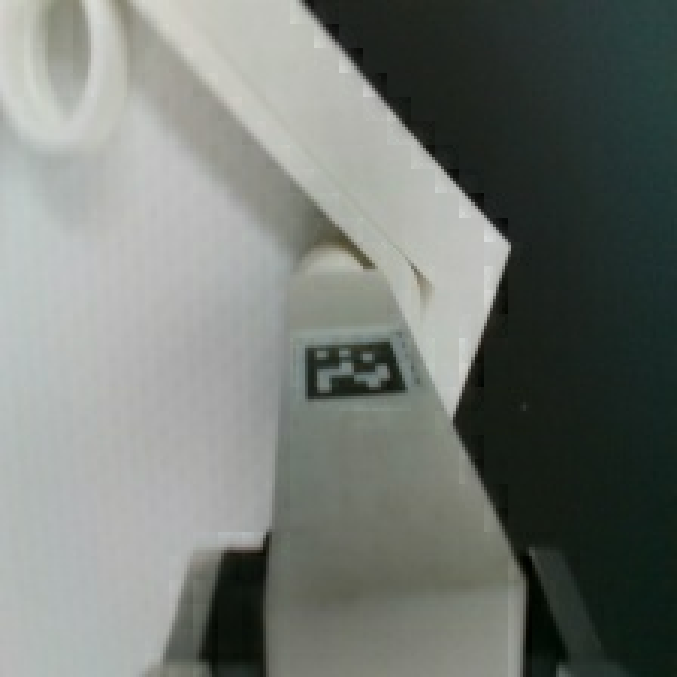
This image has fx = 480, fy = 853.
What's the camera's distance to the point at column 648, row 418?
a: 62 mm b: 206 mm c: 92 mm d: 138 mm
b
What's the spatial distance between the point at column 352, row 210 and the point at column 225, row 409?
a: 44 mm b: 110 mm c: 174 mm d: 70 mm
d
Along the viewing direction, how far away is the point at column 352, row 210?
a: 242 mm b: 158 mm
b
